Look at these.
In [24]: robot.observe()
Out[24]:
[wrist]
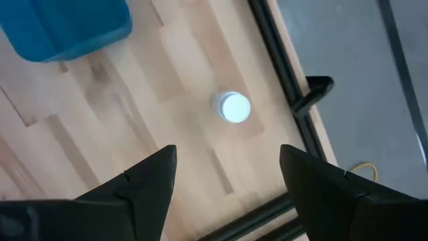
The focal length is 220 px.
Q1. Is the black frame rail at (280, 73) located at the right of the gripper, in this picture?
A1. Yes

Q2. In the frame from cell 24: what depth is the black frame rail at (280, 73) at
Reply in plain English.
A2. Its depth is about 0.332 meters.

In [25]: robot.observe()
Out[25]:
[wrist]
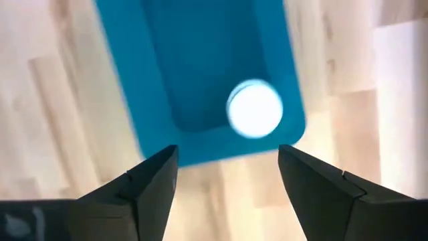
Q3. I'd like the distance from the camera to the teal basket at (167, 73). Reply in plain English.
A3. Around 0.221 meters.

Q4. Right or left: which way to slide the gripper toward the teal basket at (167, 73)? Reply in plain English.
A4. Left, that's it.

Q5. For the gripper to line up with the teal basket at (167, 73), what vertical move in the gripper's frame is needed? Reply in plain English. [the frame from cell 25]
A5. It's 0.022 meters up.

